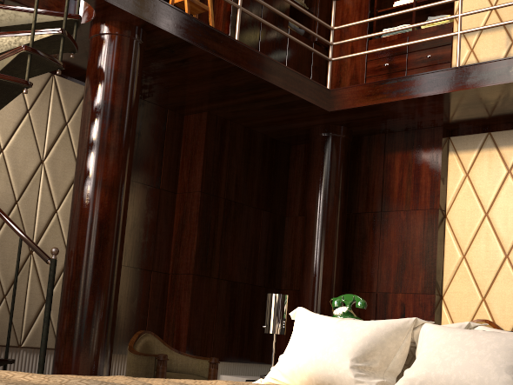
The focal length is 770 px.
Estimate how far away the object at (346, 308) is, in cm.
354.9
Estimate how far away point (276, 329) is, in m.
3.445
